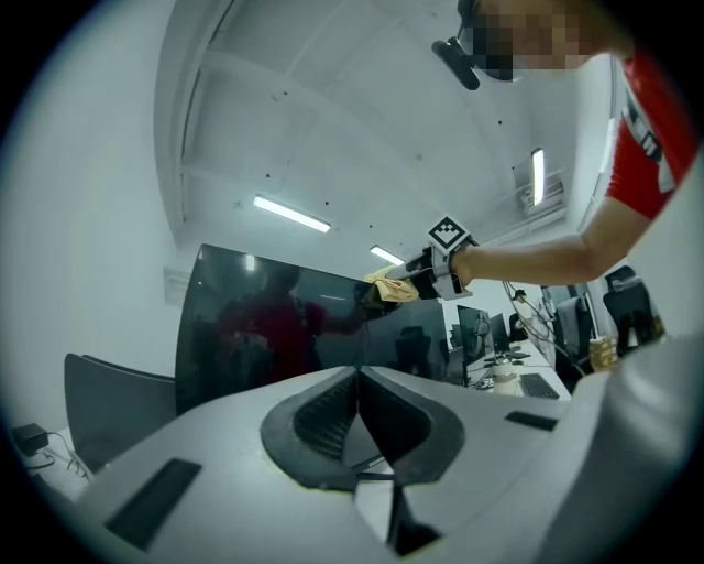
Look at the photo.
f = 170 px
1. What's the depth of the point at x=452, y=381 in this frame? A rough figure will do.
~0.5 metres
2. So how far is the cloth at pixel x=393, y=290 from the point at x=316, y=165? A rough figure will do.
~2.6 metres
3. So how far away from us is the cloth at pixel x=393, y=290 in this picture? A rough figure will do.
~0.3 metres
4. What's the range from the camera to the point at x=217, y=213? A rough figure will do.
~2.5 metres
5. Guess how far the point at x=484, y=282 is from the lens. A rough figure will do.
~3.2 metres
